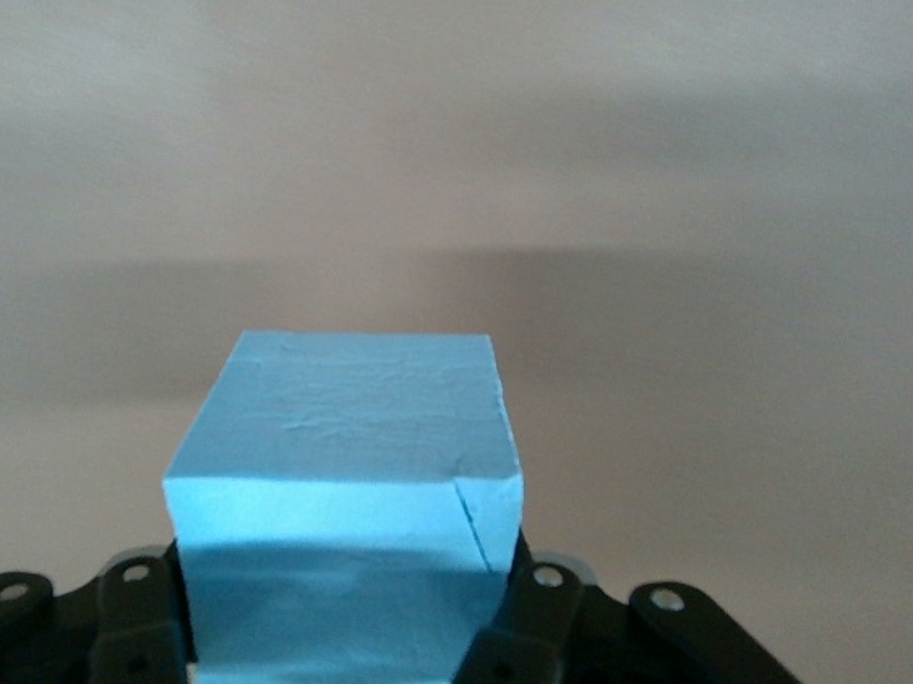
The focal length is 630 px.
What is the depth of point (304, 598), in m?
0.120
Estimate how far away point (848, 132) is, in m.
0.271
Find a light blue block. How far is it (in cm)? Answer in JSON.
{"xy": [346, 485], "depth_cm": 11.1}
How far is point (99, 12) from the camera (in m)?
0.257
